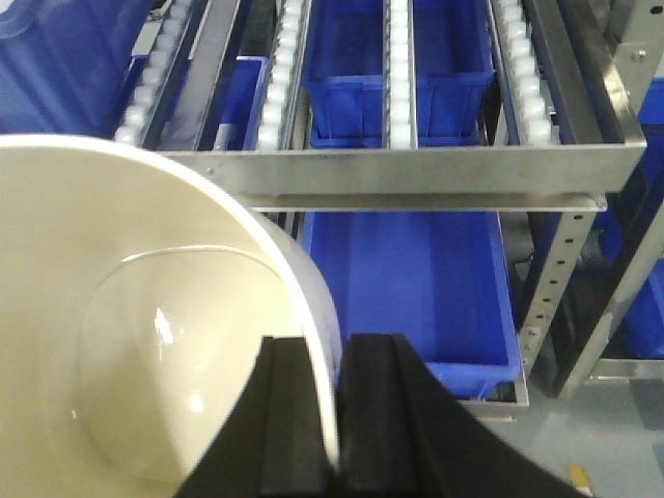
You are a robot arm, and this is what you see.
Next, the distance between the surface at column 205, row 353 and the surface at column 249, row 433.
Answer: About 10.0 centimetres.
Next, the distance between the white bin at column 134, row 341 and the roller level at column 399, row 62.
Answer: About 52.4 centimetres.
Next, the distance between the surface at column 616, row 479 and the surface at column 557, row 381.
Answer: About 19.8 centimetres.
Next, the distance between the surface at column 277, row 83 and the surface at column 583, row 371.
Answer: About 77.5 centimetres.
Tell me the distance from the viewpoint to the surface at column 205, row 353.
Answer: About 17.6 centimetres.
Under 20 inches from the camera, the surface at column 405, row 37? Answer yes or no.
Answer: No.
